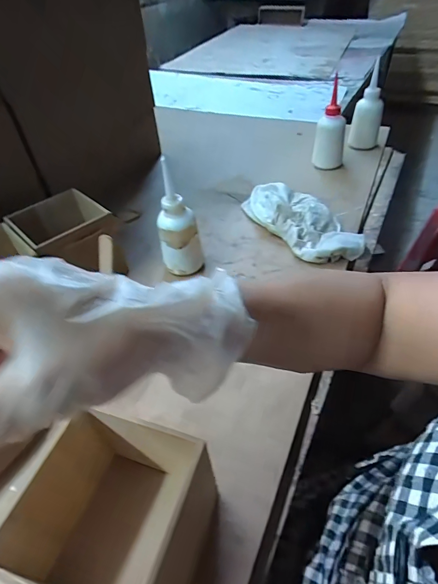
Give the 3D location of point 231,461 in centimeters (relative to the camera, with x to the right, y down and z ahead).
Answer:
(1.2, 16.3, 34.1)

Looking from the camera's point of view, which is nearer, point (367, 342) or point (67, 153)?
point (367, 342)

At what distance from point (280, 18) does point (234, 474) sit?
2.530m

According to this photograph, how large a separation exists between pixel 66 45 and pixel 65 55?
0.016 m

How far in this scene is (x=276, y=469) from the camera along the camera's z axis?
13.21 inches

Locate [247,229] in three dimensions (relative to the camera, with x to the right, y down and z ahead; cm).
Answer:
(4.9, -10.8, 60.9)

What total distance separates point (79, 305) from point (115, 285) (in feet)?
0.063

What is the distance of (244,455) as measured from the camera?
13.57 inches

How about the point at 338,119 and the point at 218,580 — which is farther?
the point at 338,119

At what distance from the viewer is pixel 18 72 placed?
2.111 ft

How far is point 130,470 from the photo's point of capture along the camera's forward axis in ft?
1.102

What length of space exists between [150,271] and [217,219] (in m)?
0.164

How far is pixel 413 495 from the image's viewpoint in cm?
20.6

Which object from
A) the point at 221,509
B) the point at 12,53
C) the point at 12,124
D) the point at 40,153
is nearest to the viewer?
the point at 221,509

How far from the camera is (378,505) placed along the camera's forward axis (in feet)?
0.896

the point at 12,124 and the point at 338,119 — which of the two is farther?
the point at 338,119

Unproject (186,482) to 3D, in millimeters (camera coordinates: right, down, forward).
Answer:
(-29, 173, 321)

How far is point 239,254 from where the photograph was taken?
1.875ft

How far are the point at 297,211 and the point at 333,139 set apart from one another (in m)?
0.246

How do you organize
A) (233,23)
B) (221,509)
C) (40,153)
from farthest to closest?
(233,23) > (40,153) > (221,509)

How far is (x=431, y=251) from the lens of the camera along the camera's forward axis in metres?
1.068

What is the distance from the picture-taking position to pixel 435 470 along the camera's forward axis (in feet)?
0.660

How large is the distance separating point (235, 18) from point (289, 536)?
2.329m
